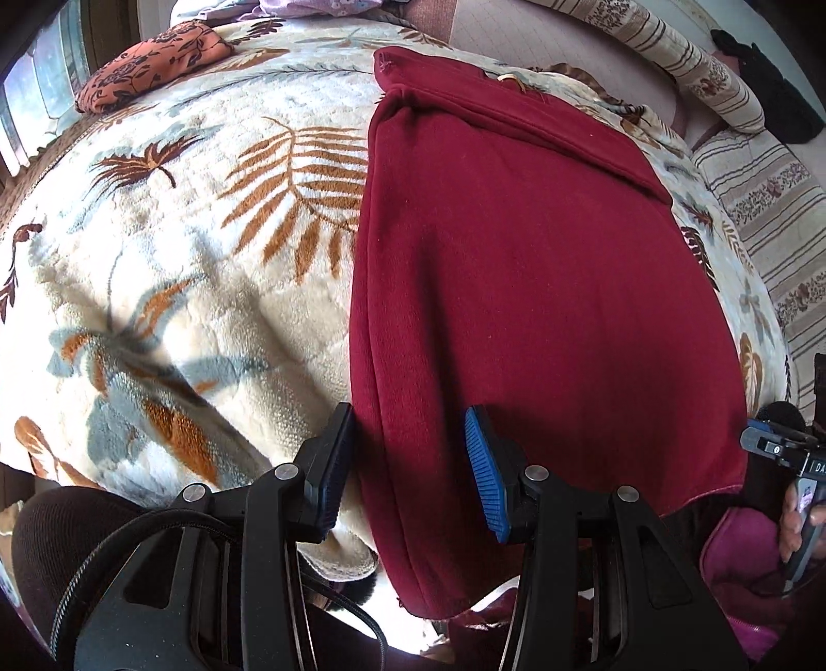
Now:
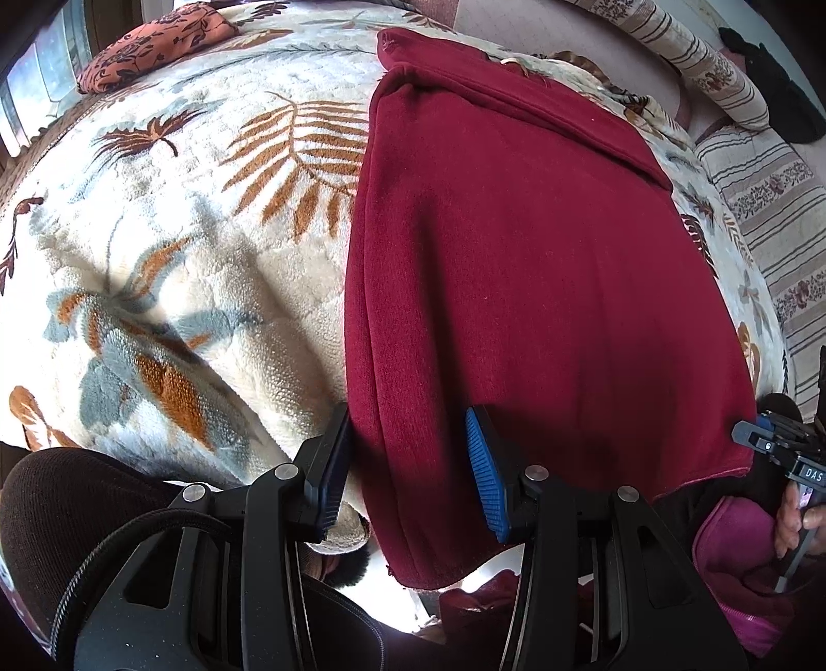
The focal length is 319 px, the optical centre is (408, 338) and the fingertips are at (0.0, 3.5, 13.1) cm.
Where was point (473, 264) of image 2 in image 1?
[475, 302]
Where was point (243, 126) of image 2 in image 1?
[241, 155]
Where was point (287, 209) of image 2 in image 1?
[288, 247]
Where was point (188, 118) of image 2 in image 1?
[185, 145]
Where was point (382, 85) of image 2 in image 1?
[380, 110]
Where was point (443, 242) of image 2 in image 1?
[446, 280]
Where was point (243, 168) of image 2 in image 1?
[242, 201]
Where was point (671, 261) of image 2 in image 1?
[671, 276]
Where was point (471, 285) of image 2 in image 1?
[474, 324]
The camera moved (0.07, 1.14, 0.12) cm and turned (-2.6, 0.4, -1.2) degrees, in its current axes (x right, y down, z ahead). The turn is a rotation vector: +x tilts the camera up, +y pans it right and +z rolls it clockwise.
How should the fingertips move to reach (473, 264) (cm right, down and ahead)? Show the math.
Match in image 1: (475, 302)
Lens distortion: small
With the camera's turn undone = (475, 302) rotated by (2.6, -0.4, 1.2) degrees = (474, 289)
Parallax in y = 289 - 264 = 25 px
Pixels from centre = 289 - 338 = -49 px
Depth = (focal length * move down - pixels from centre * move ahead) / parallax = (319 * 1.14 - (-49) * 0.12) / 25 = (363.66 - (-5.88)) / 25 = 369.54 / 25 = 14.8 cm
Right of the camera = (x - centre x) * depth / focal length = (473 - 408) * 14.8 / 319 = 3.0 cm
Down from the camera = (y - centre y) * depth / focal length = (264 - 338) * 14.8 / 319 = -3.4 cm
From the fingertips = (right, down, depth) - fingertips = (3.0, -3.4, 14.8) - (0.0, 3.5, 13.1) = (3.0, -6.9, 1.7) cm
Would closing now pinch that exact spot? no
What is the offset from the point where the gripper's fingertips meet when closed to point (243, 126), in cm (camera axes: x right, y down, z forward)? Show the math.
Match in image 1: (241, 155)
Lens distortion: too large to triangulate
Depth by eye: about 15.9 cm
Right of the camera: about -11.2 cm
Down from the camera: about -14.3 cm
From the fingertips = (right, down, depth) - fingertips = (-11.2, -14.3, 15.9) - (0.0, 3.5, 13.1) = (-11.2, -17.8, 2.8) cm
Would closing now pinch that exact spot? no
